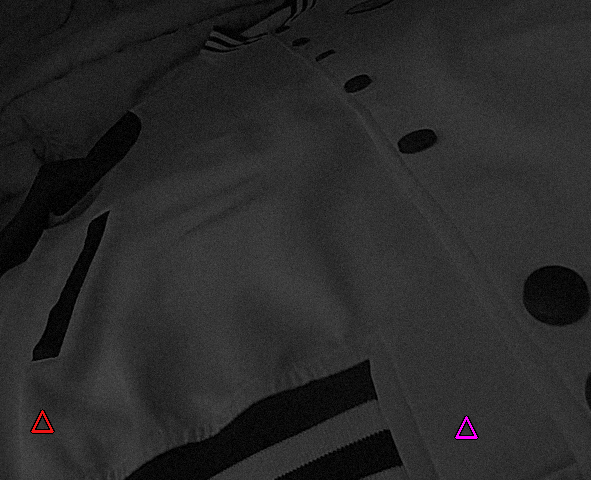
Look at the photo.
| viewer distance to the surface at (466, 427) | 0.10 m |
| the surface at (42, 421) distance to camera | 0.18 m |
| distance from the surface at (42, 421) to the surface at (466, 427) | 0.17 m |
